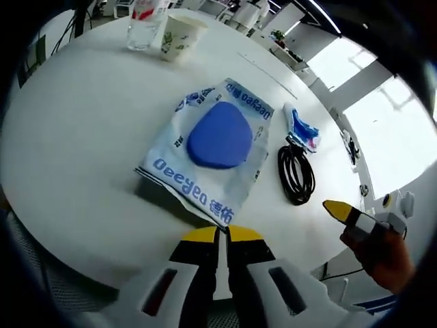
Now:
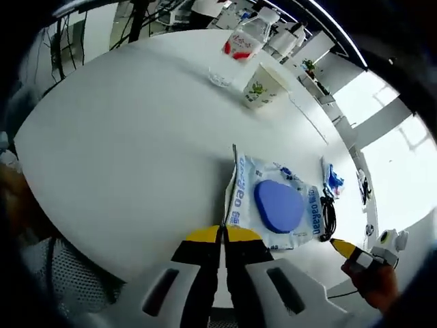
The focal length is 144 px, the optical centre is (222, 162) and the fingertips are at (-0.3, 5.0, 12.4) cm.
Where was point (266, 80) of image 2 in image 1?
[175, 27]
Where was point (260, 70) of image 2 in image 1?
[169, 20]
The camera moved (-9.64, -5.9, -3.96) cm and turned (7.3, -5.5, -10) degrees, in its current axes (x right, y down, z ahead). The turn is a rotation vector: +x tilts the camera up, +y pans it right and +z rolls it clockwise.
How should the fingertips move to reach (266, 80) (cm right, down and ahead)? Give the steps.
In image 1: (175, 27)
Lens distortion: too large to triangulate
Depth ≈ 20.2 cm
Right of the camera ≈ 7.2 cm
Down from the camera ≈ -13.4 cm
From the fingertips = (right, down, depth) - fingertips = (7.2, -13.4, 20.2) - (-0.3, 5.0, 12.4) = (7.5, -18.4, 7.8) cm
Between the fingers? no
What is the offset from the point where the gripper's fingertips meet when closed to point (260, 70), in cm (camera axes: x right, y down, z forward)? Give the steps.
In image 1: (169, 20)
Lens distortion: too large to triangulate
Depth ≈ 20.0 cm
Right of the camera ≈ 6.3 cm
Down from the camera ≈ -15.5 cm
From the fingertips = (right, down, depth) - fingertips = (6.3, -15.5, 20.0) - (-0.3, 5.0, 12.4) = (6.6, -20.5, 7.6) cm
Between the fingers? no
